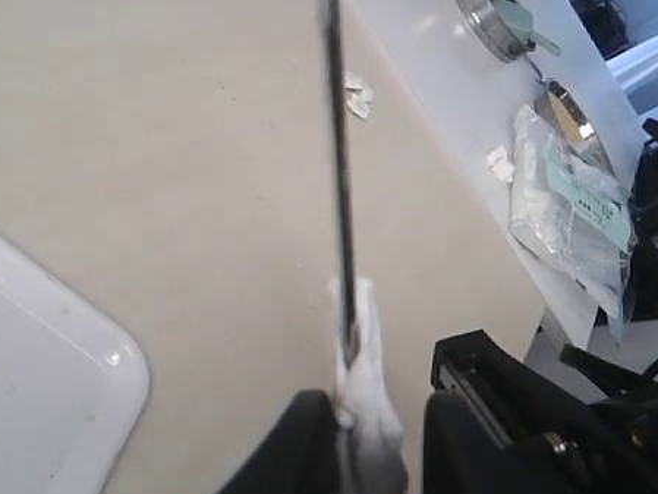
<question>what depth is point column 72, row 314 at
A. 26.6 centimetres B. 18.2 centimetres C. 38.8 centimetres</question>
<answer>C</answer>
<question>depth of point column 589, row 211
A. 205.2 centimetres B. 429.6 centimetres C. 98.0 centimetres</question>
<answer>C</answer>
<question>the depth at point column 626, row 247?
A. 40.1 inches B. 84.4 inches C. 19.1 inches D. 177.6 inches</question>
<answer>A</answer>
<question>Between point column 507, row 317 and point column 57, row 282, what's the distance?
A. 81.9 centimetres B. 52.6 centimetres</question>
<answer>B</answer>
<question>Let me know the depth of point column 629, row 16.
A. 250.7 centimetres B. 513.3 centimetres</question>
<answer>B</answer>
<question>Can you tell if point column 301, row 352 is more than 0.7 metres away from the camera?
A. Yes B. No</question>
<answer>B</answer>
